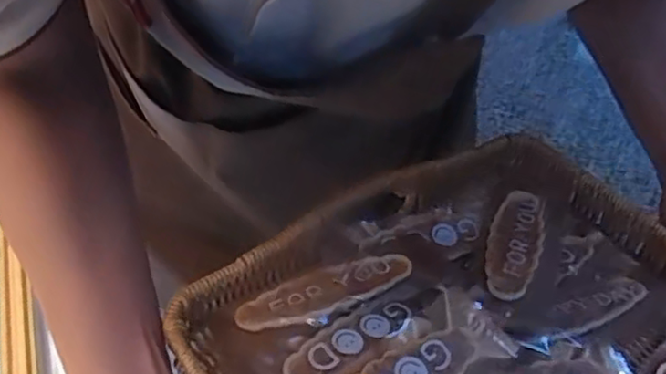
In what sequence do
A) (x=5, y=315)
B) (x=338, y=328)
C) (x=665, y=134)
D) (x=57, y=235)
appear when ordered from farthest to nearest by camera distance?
(x=5, y=315) → (x=665, y=134) → (x=338, y=328) → (x=57, y=235)

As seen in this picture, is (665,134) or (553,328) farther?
(665,134)

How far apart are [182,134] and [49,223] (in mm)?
145

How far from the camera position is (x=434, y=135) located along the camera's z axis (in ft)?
1.85

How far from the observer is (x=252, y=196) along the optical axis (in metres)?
0.54

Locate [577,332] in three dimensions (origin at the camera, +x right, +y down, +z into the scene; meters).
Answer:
(0.141, 0.084, 0.381)

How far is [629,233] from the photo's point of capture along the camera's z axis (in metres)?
0.45

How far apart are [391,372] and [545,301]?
0.11 meters

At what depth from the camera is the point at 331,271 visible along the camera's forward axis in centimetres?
39.3

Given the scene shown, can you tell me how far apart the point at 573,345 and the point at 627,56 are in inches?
8.62

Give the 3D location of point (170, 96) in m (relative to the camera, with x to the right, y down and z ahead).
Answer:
(-0.112, -0.062, 0.454)

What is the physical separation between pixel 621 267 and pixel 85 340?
0.33 m

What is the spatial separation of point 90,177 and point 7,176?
4.6 centimetres

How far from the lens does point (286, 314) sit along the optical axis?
370 millimetres

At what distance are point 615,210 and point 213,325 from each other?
281 millimetres

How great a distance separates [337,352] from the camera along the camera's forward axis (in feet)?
1.17

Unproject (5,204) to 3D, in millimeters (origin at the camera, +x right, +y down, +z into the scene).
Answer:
(-173, 9, 349)

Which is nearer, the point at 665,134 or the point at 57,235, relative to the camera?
the point at 57,235

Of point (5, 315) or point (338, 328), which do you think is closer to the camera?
point (338, 328)

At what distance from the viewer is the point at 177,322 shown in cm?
35.0

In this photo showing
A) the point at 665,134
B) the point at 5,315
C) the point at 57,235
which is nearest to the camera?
the point at 57,235

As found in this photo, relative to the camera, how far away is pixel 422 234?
0.43m

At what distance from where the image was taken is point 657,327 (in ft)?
1.30
